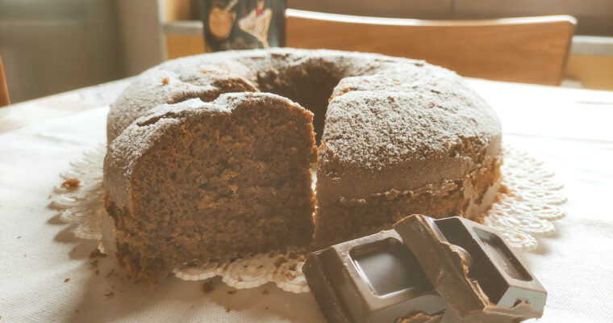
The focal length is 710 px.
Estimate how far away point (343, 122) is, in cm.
44.1
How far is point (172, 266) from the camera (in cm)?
43.4
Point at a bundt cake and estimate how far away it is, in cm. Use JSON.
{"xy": [265, 152], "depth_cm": 44.8}
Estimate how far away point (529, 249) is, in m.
0.438
